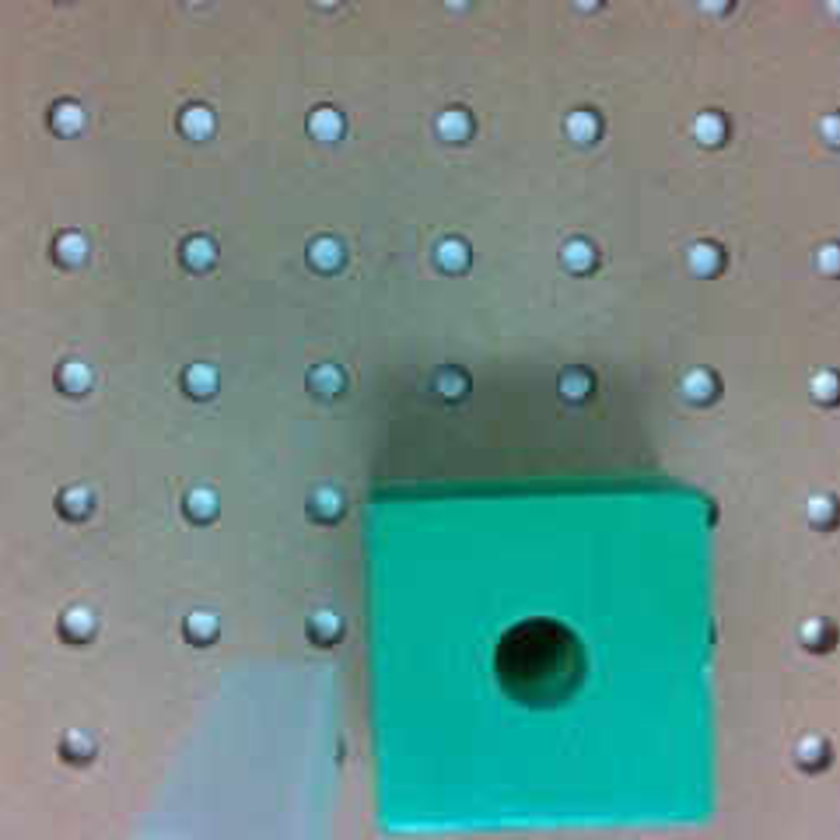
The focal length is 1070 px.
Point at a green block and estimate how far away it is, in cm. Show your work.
Location: (540, 603)
Opposite edges: (376, 658), (708, 646)
Size in pixels = √((708 − 376)² + (658 − 646)²) = 332 px
Actual size ≈ 5.8 cm
Distance from the camera = focal length × actual size / size in pixels = 1070 × 5.8 / 332 = 18.7 cm
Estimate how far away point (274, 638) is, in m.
0.221
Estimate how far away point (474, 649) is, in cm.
18.9
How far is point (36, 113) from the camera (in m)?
0.211
